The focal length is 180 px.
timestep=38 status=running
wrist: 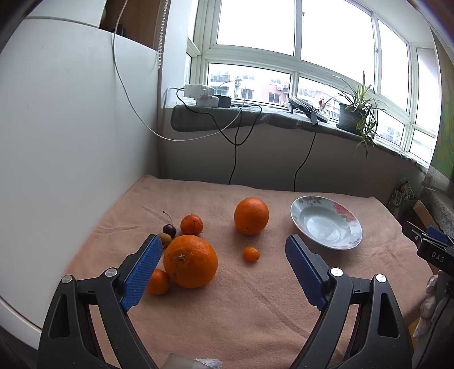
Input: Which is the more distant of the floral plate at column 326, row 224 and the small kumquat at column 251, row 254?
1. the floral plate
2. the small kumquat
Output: 1
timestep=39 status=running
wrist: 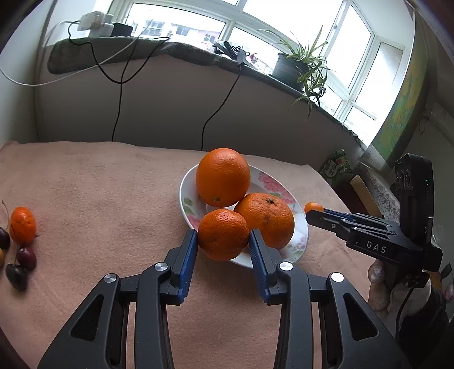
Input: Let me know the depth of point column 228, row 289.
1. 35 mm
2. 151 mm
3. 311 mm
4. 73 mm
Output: 2
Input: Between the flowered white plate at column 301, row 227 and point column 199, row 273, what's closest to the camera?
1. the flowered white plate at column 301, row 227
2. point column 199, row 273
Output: 2
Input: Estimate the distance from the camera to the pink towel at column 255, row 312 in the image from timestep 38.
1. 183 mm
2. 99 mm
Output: 1
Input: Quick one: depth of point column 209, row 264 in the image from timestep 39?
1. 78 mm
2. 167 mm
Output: 2
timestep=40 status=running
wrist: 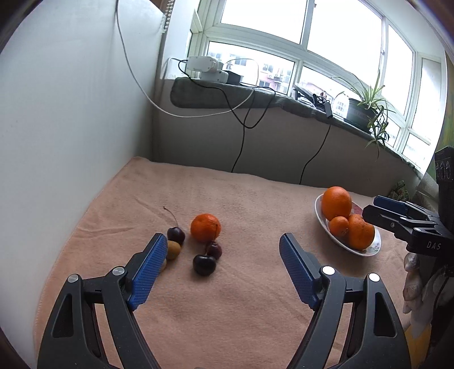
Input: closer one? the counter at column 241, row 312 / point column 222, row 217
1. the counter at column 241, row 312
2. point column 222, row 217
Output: 1
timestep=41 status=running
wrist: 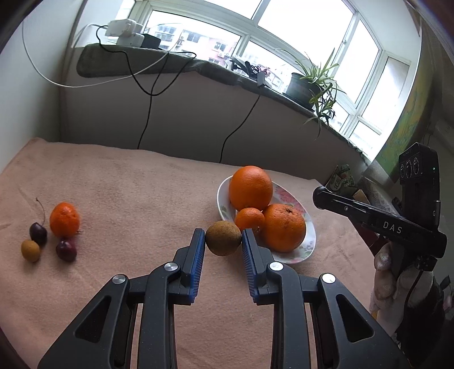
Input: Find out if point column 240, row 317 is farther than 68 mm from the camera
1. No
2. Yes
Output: 2
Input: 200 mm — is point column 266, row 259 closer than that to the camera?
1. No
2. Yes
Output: 2
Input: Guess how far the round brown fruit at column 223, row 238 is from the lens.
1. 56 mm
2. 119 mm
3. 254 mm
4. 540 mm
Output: 2
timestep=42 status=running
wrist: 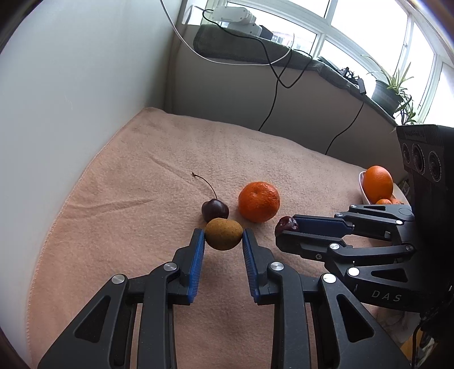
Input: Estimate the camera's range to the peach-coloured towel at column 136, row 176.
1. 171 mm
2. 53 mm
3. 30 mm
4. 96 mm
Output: 1
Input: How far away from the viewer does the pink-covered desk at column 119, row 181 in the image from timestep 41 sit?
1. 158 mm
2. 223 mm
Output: 2
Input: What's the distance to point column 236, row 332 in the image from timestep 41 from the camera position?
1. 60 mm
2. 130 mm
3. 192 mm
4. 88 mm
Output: 2
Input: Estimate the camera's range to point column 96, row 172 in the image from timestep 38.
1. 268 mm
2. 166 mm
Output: 1
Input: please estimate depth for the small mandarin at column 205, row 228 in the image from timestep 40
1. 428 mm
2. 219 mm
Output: 2
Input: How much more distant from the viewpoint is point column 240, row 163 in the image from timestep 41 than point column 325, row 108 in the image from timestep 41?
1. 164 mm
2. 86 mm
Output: 1
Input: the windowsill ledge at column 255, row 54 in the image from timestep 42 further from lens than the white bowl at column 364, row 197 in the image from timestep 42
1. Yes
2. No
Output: 1
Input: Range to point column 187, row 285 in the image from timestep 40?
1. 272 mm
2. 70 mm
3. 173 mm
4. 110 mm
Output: 3
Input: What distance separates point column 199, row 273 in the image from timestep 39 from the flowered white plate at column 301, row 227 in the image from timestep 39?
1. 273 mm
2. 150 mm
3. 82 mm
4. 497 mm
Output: 2
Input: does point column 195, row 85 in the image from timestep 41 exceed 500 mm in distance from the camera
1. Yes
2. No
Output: 2
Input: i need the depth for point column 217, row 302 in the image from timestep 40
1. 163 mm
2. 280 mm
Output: 1
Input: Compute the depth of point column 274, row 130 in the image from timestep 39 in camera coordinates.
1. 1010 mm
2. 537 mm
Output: 2
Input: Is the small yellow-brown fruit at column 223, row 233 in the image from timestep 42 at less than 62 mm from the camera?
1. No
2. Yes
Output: 1
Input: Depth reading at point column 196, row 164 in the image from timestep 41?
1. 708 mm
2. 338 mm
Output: 2
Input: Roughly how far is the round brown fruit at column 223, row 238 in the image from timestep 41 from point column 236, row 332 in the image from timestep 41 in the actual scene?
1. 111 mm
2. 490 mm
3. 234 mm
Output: 1
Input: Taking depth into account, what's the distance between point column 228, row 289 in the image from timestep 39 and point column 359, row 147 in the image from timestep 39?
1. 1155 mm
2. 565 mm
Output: 1
